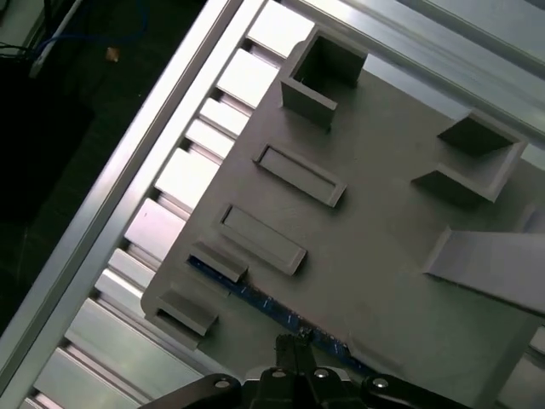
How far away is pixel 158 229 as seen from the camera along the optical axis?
225mm

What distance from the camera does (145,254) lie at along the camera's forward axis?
8.94 inches

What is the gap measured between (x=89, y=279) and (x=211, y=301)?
0.284ft

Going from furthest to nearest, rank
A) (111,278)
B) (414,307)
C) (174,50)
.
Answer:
(174,50), (111,278), (414,307)

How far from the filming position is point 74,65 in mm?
1036

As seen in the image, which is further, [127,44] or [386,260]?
[127,44]

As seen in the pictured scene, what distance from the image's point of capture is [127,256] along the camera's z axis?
0.226 m

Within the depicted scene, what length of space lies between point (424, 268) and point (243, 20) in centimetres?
20.1

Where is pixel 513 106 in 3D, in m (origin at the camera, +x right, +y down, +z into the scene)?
(0.154, -0.065, 0.213)

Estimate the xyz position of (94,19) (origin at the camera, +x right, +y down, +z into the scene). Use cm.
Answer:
(-55.3, -59.2, 104.1)

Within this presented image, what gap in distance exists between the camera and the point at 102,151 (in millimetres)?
1001

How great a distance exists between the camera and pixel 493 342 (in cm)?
20.3

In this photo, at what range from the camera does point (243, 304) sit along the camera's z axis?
21.3cm

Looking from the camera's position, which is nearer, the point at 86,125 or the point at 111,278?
the point at 111,278

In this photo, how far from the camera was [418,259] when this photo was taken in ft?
0.677

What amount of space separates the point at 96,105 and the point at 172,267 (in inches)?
39.17

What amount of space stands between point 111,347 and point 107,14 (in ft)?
3.759
